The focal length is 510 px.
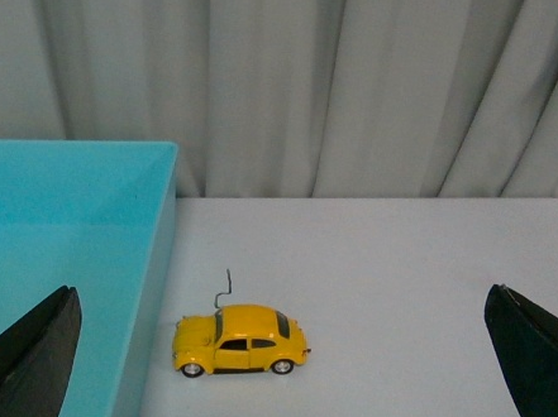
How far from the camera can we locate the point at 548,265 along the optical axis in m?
0.543

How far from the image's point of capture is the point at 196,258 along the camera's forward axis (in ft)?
1.660

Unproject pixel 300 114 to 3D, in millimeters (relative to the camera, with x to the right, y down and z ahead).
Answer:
(22, -100, 539)

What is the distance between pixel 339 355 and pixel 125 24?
1.147 feet

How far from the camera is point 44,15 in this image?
44.3cm

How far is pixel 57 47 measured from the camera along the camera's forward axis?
47.1 centimetres

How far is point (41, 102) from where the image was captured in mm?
488

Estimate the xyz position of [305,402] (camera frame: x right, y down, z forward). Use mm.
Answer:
(19, 144, 385)

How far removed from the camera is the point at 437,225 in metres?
0.587

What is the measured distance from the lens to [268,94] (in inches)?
20.43

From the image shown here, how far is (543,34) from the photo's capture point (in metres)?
0.508

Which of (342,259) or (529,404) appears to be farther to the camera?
(342,259)

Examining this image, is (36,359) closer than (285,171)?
Yes

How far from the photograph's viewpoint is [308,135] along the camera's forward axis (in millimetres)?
557

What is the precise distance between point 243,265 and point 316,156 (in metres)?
0.162

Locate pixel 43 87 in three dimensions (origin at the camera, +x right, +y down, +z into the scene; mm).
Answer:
(-234, -120, 477)

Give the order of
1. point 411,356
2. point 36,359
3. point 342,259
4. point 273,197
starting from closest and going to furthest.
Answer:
point 36,359, point 411,356, point 342,259, point 273,197

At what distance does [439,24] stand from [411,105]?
88 millimetres

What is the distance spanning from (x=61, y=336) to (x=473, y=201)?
61.4 cm

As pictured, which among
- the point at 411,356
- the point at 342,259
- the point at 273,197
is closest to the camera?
the point at 411,356

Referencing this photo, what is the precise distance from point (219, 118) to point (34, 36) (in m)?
0.195

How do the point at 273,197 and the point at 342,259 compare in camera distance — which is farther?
the point at 273,197

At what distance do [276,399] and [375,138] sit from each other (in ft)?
0.999
